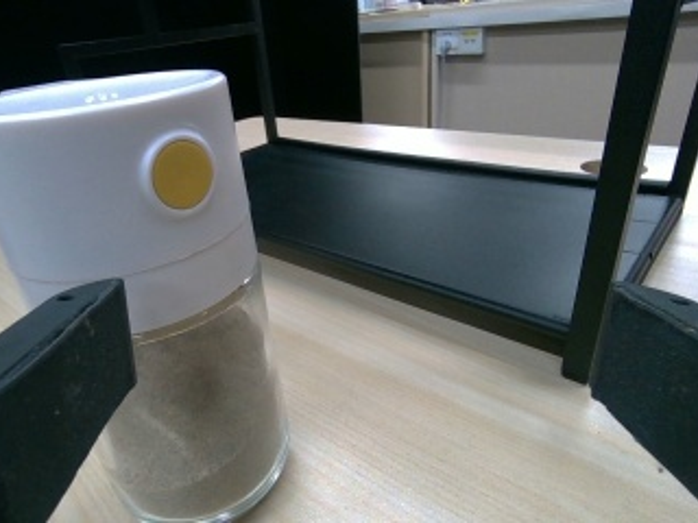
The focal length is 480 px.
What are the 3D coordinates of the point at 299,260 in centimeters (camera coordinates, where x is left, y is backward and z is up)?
(3.1, -29.5, 0.1)

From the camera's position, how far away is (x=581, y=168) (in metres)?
0.409

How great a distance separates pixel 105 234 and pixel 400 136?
1.639ft

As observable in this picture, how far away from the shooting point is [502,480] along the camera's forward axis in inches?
6.05

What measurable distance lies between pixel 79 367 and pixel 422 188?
1.072 feet

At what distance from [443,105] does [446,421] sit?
1.591m

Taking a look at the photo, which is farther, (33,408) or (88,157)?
(88,157)

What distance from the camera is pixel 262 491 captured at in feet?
0.473

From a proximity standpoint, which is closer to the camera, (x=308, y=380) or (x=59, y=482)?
(x=59, y=482)

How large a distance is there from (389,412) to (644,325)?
0.116 meters

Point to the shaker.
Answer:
(138, 306)

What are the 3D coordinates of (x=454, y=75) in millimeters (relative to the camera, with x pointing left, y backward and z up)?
(-340, -1561, 605)

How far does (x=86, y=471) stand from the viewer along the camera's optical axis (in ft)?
0.524

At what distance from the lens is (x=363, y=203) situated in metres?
0.351

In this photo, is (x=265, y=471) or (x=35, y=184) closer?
(x=35, y=184)

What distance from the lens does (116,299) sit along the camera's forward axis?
2.99 inches

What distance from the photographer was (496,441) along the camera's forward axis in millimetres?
166

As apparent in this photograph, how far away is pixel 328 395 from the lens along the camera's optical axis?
19.0 cm
